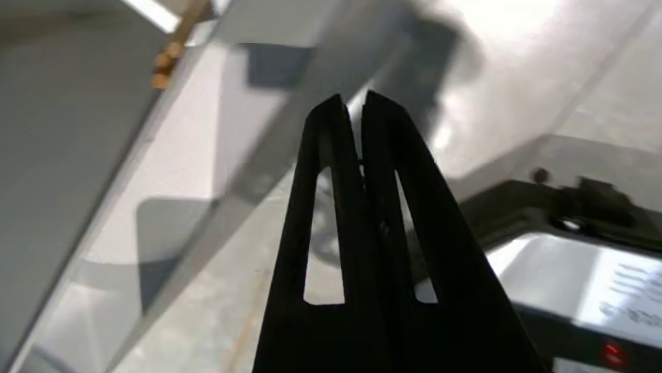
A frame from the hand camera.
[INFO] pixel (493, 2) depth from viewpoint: 813 mm
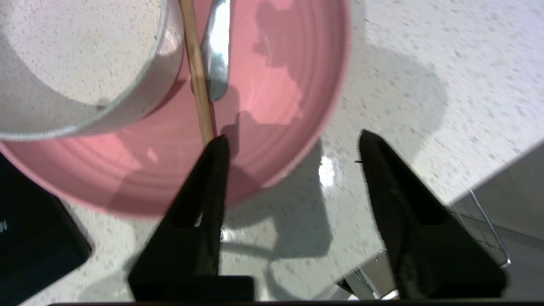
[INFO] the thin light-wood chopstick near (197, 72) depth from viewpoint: 164 mm
